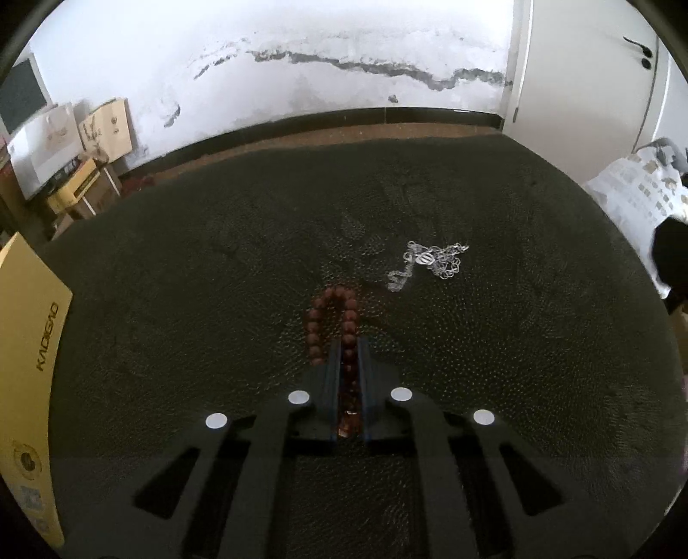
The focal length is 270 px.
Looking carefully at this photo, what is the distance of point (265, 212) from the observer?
8.60 inches

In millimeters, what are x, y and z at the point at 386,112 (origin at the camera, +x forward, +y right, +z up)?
(1243, 232, 926)

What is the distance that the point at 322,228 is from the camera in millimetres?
202

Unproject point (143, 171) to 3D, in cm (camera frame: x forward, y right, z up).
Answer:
(116.7, -123.1, 65.8)

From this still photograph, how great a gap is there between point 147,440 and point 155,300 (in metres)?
0.108

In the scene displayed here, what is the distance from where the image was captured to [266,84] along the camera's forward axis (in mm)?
1021

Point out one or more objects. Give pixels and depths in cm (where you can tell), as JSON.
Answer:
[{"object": "dark patterned cloth", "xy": [215, 301], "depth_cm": 16.8}, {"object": "yellow cardboard box", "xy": [26, 344]}, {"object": "tangled silver chain necklace", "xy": [430, 262]}, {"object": "dark red bead bracelet", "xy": [333, 318]}]

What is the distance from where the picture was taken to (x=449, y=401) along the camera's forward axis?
0.124 m

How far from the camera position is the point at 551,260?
17.5cm

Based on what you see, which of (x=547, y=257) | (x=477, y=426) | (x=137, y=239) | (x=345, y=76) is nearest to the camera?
(x=477, y=426)

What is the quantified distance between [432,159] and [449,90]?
1.405m

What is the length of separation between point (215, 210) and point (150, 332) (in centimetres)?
12.9

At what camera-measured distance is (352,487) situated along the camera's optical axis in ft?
0.332

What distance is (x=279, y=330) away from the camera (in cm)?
15.4

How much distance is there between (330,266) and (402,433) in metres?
0.129

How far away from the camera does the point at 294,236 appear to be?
19.9 cm

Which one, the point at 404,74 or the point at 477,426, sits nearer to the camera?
the point at 477,426

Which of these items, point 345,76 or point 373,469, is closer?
point 373,469
